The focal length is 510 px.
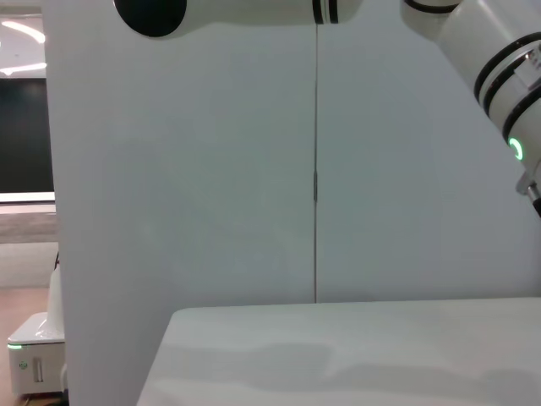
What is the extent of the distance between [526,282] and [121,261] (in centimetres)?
63.3

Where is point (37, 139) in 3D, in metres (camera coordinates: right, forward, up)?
(-1.983, 4.295, 0.533)

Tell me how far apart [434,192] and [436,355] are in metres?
0.281

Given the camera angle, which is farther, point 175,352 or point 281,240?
point 281,240

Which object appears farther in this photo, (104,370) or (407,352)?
(104,370)

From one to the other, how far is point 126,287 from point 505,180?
0.602 m

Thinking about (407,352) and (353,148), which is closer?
(407,352)

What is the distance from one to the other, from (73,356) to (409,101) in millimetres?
636

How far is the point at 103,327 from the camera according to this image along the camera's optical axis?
779mm

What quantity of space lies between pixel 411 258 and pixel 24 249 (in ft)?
12.342

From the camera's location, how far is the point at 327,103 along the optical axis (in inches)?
29.76

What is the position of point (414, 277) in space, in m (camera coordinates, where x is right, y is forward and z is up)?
(0.218, 0.809, -0.116)

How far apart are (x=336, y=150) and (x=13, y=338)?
163.0 centimetres

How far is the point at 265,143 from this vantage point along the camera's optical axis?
757mm

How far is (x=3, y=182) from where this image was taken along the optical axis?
434.5cm

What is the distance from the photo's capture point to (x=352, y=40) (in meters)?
0.745

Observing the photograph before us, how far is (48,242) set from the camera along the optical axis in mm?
4113

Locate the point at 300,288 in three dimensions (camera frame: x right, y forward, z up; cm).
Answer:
(3.8, 79.6, -13.1)

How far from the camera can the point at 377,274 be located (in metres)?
0.803

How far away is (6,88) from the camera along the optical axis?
420.7cm

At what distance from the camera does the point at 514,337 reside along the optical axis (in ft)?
2.161
